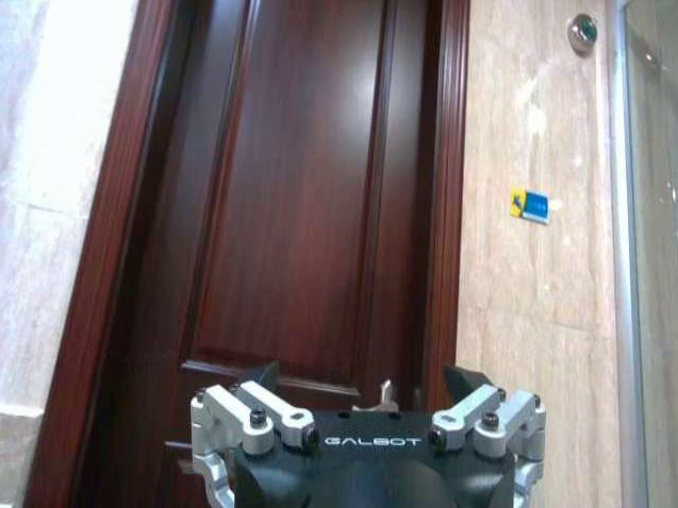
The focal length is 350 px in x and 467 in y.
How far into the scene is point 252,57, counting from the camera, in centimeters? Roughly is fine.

96

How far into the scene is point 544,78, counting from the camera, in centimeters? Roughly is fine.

102

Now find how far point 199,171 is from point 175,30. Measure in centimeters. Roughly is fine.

25

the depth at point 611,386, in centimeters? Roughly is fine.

89

